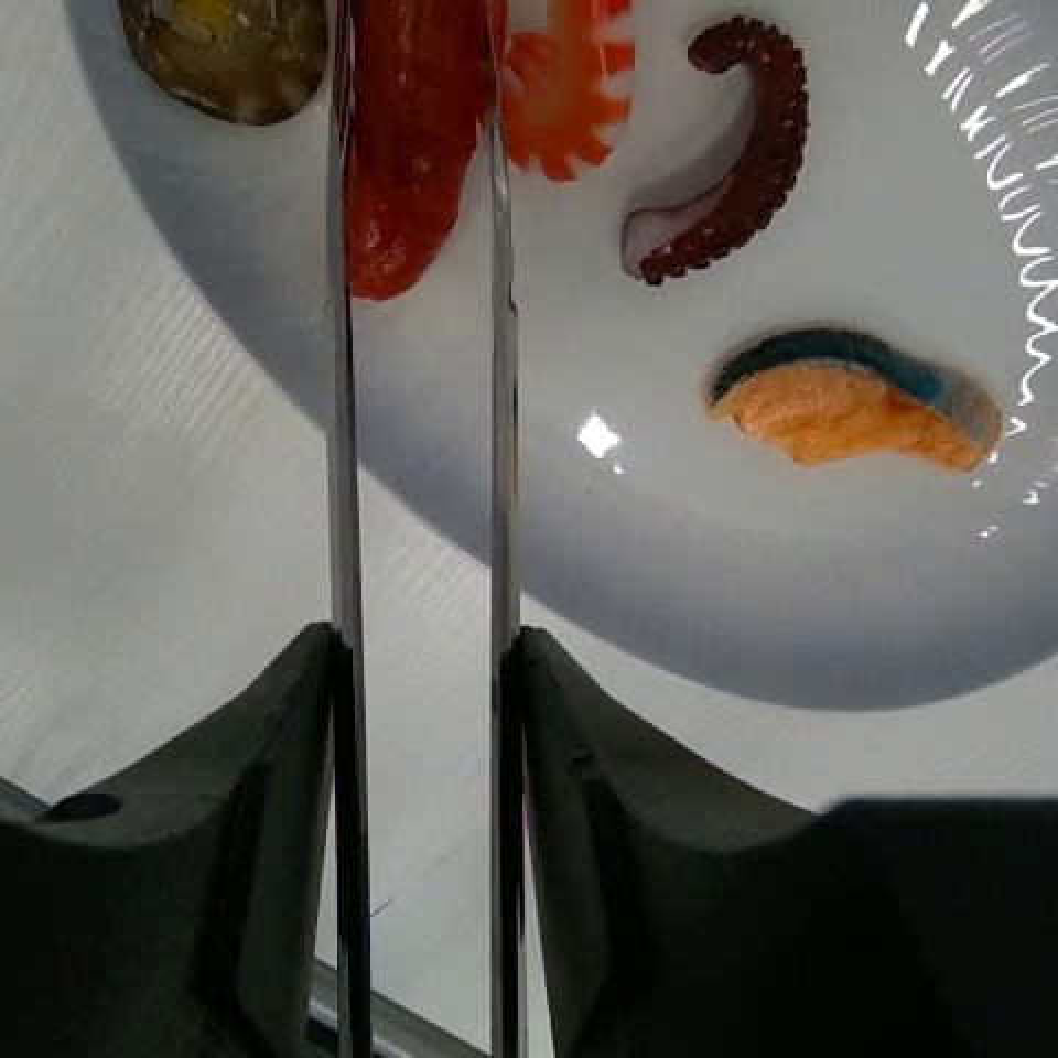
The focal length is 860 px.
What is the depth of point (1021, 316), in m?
0.222
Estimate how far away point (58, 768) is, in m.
0.322
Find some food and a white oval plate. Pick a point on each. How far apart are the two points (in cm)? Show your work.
Food: pixel (825, 395), depth ≈ 22.7 cm
White oval plate: pixel (962, 221), depth ≈ 21.3 cm
Offset across the image ≈ 5.1 cm
Depth offset = 22.7 - 21.3 = 1.4 cm
Distance = √(offset across the image² + depth offset²) = √(5.1² + 1.4²) = 5.3 cm
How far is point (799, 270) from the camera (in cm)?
22.1
